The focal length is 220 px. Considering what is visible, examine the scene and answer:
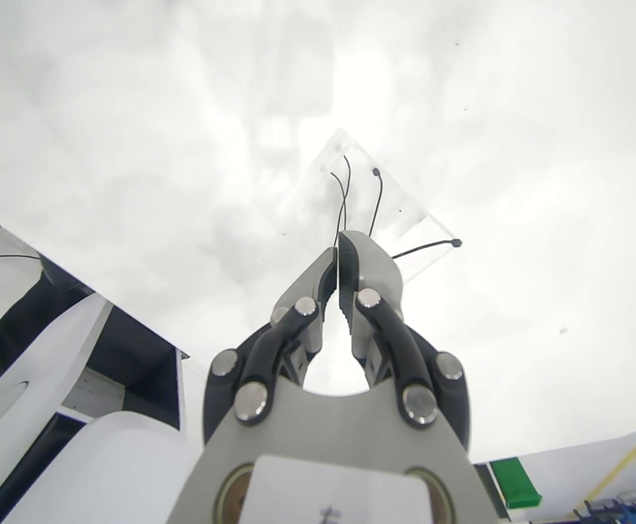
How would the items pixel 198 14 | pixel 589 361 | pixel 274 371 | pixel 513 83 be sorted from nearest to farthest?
pixel 274 371 < pixel 198 14 < pixel 513 83 < pixel 589 361

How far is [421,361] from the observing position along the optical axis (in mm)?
66

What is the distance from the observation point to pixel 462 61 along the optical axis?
127 millimetres

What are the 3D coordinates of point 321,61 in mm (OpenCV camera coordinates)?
(-9, -103, 124)

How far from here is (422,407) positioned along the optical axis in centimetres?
5.5

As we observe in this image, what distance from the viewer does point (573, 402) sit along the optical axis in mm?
353

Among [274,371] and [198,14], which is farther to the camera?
[198,14]

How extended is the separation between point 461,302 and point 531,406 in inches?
11.84

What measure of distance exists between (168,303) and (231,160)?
0.163 m

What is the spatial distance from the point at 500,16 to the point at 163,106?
0.640 ft

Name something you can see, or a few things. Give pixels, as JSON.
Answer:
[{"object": "clear plate", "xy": [308, 198]}]

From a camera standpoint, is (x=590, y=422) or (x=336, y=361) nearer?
(x=336, y=361)

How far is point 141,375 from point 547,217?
0.794m

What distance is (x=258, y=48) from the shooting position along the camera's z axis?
0.395ft

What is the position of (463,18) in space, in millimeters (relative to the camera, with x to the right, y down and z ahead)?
(67, -120, 117)

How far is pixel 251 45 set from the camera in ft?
0.392

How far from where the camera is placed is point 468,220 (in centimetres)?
18.0

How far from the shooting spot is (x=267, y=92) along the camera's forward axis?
13.1cm
